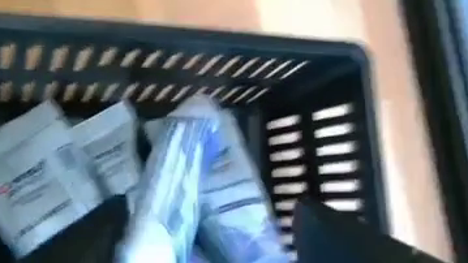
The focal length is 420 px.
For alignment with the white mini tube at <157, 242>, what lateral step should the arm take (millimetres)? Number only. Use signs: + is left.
14
